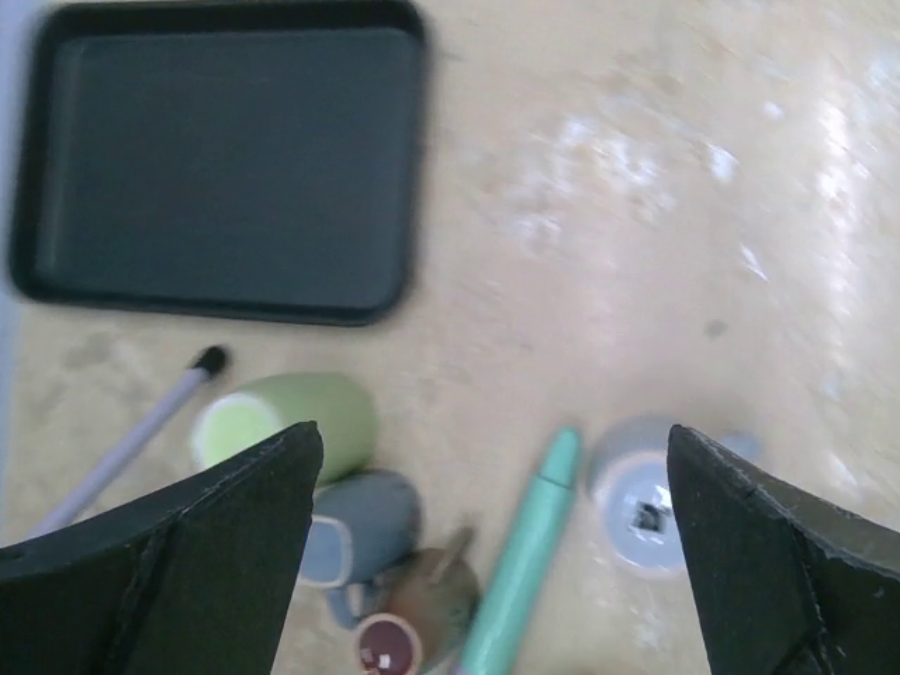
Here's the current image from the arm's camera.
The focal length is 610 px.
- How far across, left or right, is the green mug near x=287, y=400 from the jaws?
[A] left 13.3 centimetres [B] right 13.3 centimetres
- A
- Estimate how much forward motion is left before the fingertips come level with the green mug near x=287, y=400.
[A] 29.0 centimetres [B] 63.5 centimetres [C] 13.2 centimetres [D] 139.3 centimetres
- C
